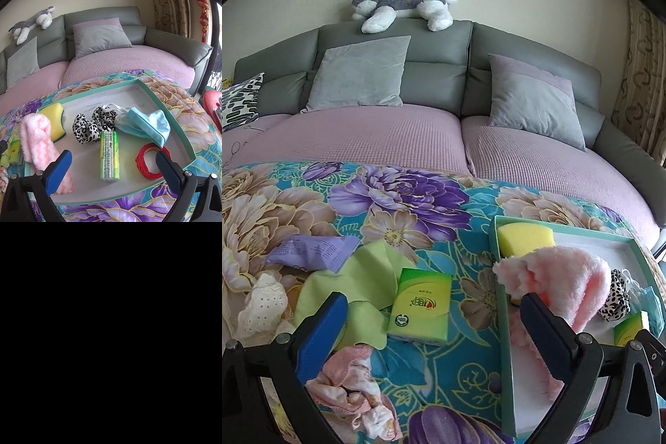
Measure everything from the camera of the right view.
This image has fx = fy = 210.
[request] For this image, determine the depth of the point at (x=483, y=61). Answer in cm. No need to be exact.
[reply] 74 cm.
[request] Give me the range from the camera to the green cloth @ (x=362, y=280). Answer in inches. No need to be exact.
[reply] 7 in.
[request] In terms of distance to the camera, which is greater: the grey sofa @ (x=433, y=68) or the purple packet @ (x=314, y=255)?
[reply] The grey sofa.
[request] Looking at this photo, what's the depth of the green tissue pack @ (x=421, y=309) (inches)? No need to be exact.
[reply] 6 in.
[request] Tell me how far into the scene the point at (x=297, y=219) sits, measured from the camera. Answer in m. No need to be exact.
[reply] 0.23 m.
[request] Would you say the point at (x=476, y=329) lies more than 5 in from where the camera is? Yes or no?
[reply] Yes.
